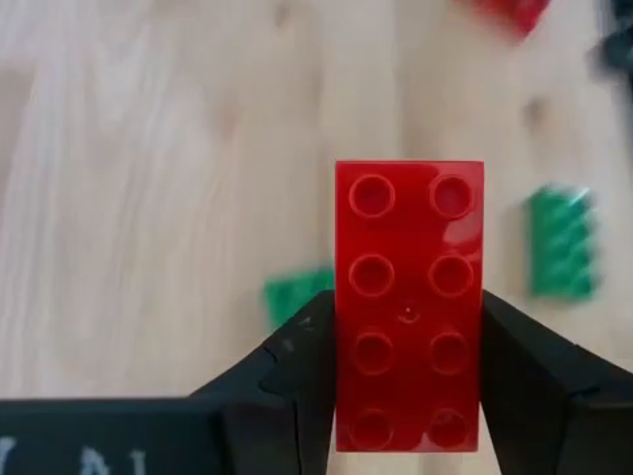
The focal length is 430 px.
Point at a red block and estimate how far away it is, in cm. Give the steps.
Position in the image: (409, 304)
Edge pixels: (335, 306), (482, 306)
Size in pixels = 482 - 335 = 147 px
Actual size ~ 3.2 cm
Depth = focal length * actual size / size in pixels = 430 * 3.2 / 147 = 9.4 cm
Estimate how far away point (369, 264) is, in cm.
8.7
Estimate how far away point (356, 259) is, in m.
0.086
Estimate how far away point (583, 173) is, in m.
0.283
